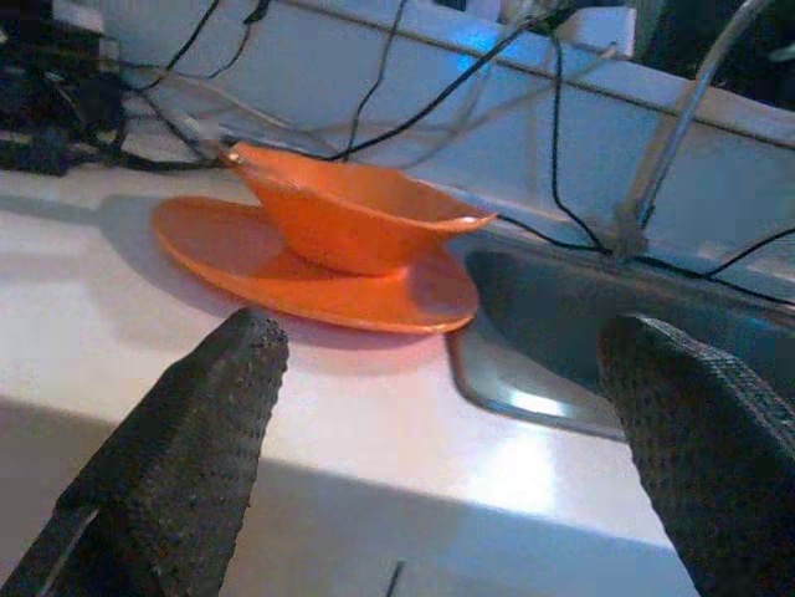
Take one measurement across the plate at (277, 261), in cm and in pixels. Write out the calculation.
Actual size ≈ 21.5 cm
Edges: (156, 233), (476, 307)
Size in the image = √((476 − 156)² + (307 − 233)²) = 328 px
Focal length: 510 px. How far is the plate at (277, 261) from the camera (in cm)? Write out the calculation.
Distance = focal length × actual size / size in the image = 510 × 21.5 / 328 = 33.4 cm
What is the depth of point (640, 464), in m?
0.087
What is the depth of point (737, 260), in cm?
71.1
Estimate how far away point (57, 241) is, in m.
0.307
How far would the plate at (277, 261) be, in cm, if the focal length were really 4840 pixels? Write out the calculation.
Distance = focal length × actual size / size in the image = 4840 × 21.5 / 328 = 317.3 cm
